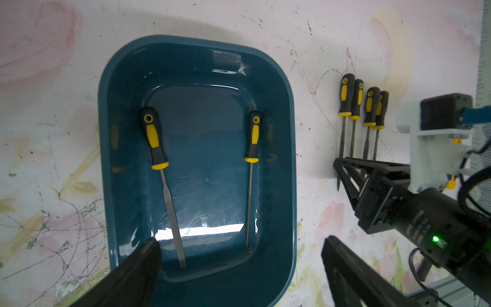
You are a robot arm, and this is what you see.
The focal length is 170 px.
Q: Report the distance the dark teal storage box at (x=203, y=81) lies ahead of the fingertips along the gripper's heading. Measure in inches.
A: 5.9
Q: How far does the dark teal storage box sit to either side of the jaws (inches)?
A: left 1.8
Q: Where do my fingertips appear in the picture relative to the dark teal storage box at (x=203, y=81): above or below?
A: below
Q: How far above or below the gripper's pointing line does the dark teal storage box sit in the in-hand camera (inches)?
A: up 2.5
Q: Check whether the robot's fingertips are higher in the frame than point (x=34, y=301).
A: yes
